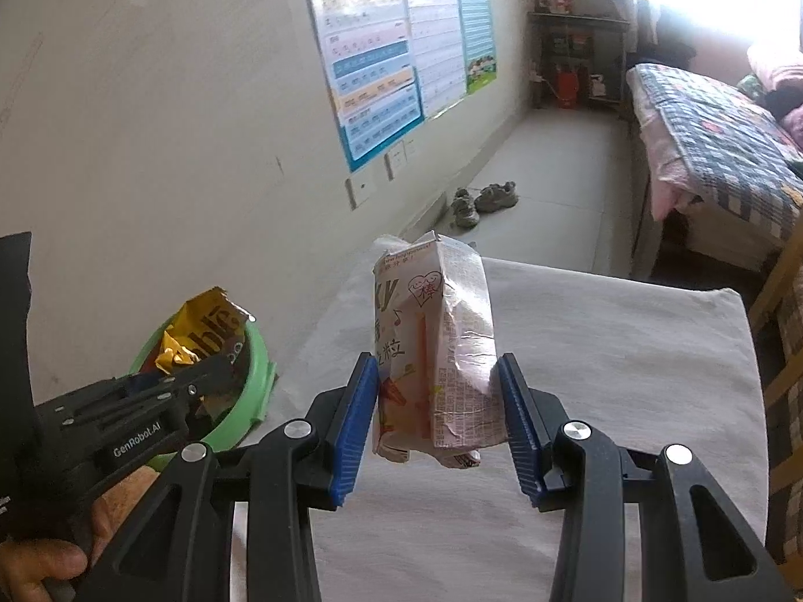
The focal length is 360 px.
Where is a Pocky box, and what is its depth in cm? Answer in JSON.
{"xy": [435, 349], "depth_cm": 11.1}
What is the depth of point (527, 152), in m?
1.705
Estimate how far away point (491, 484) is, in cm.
25.7
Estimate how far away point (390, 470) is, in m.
0.276
